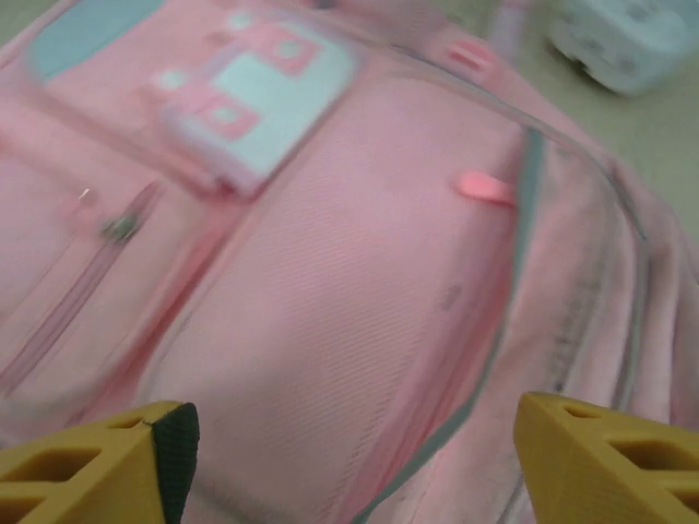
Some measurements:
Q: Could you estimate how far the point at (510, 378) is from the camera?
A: About 7 in
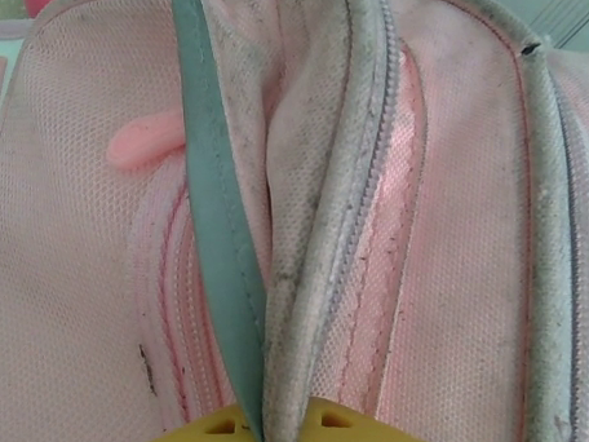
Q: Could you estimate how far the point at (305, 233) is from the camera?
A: About 3 in
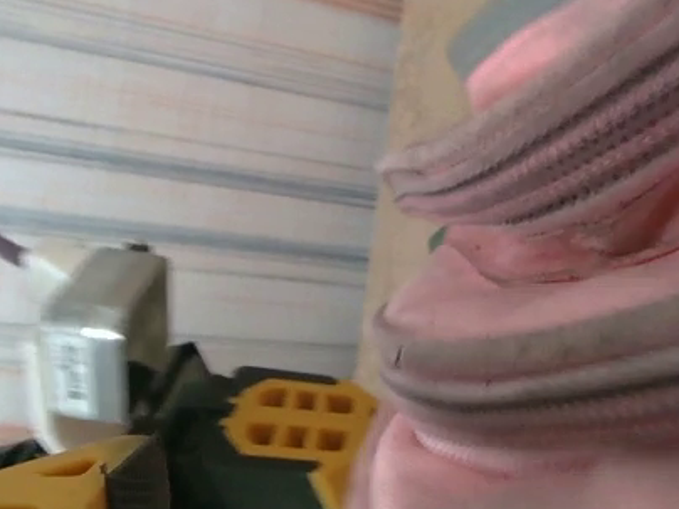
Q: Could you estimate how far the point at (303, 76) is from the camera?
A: About 29 in
